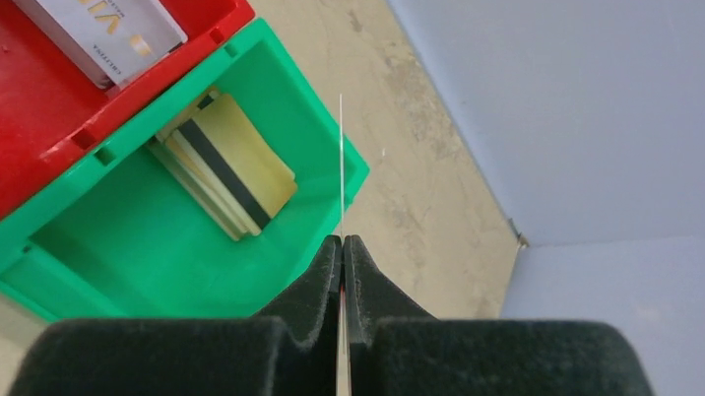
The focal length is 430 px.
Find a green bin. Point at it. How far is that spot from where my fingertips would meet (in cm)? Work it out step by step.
Where the fingertips would meet: pixel (342, 243), depth ≈ 15.0 cm
Green bin: pixel (110, 248), depth ≈ 24.1 cm
Ahead = object depth − fingertip depth = 24.1 − 15.0 = 9.1 cm
Right of the fingertips ≈ -13.3 cm
Down from the fingertips ≈ 1.3 cm
Distance = √(ahead² + right² + down²) = √(9.1² + (-13.3)² + 1.3²) = 16.2 cm
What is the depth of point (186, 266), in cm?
27.2
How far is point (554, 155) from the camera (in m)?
0.547
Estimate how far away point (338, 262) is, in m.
0.114
